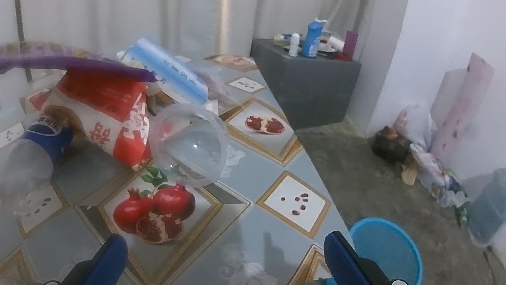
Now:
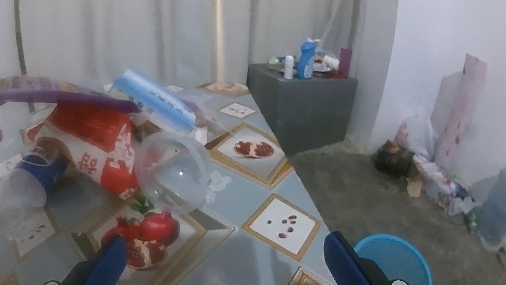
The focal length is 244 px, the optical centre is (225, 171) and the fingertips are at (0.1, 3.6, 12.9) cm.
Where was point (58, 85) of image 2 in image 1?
[70, 51]
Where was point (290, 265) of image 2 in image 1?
[304, 242]
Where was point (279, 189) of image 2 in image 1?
[291, 166]
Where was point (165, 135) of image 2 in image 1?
[182, 106]
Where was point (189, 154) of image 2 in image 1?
[207, 126]
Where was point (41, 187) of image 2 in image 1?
[48, 158]
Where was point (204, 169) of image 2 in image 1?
[225, 142]
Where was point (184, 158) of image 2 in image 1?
[198, 131]
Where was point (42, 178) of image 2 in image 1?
[49, 149]
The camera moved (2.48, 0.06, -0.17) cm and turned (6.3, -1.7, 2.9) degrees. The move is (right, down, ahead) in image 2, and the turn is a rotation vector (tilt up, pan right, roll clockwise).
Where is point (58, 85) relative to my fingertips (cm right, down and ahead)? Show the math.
In image 1: (70, 51)
Lens distortion: too large to triangulate
Depth by eye: about 20.5 cm
Right of the camera: about -18.0 cm
Down from the camera: about -9.3 cm
From the fingertips = (right, down, depth) - fingertips = (-18.0, -9.3, 20.5) - (0.1, 3.6, 12.9) = (-18.1, -12.9, 7.6) cm
Would closing now pinch that exact spot? no
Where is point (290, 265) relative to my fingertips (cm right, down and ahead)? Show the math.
In image 1: (304, 242)
Lens distortion: small
Without the rotation = (304, 242) rotated by (-6.3, 1.7, -2.9) degrees = (320, 269)
Shift in x = 320 - 290 = 30 px
Pixels from centre = 320 - 225 = 95 px
Depth = (focal length * move right - pixels from centre * move ahead) / shift = (244 * 2.48 - 95 * (-0.17)) / 30 = (605.12 - (-16.15)) / 30 = 621.27 / 30 = 20.7 cm
Right of the camera: about 6.0 cm
Down from the camera: about 8.7 cm
From the fingertips = (right, down, depth) - fingertips = (6.0, 8.7, 20.7) - (0.1, 3.6, 12.9) = (5.9, 5.1, 7.8) cm
Would closing now pinch that exact spot? no
